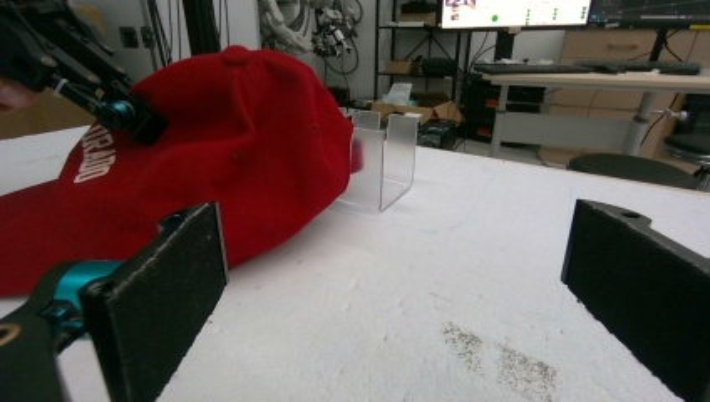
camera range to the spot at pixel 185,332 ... 73 millimetres
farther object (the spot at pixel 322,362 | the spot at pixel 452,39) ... the spot at pixel 452,39
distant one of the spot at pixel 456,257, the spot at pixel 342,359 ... the spot at pixel 456,257
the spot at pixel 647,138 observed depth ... 2071 millimetres
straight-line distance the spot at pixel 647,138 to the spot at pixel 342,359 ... 2581 millimetres
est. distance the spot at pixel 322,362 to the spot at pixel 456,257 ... 116 millimetres
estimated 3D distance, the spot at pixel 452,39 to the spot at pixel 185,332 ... 3346 millimetres
